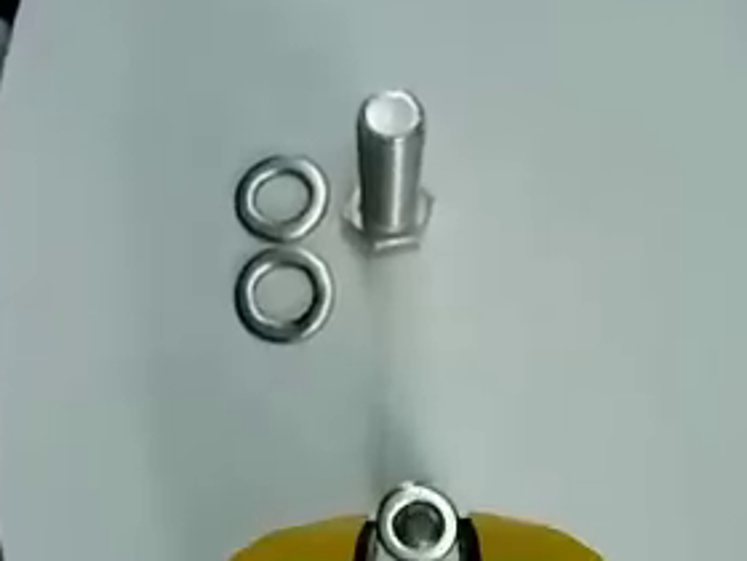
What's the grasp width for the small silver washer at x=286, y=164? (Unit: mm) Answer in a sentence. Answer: The physical width of the small silver washer at x=286, y=164 comes out to 35 millimeters.
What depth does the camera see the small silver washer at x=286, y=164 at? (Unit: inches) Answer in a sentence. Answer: The camera sees the small silver washer at x=286, y=164 at a depth of 8.5 inches.
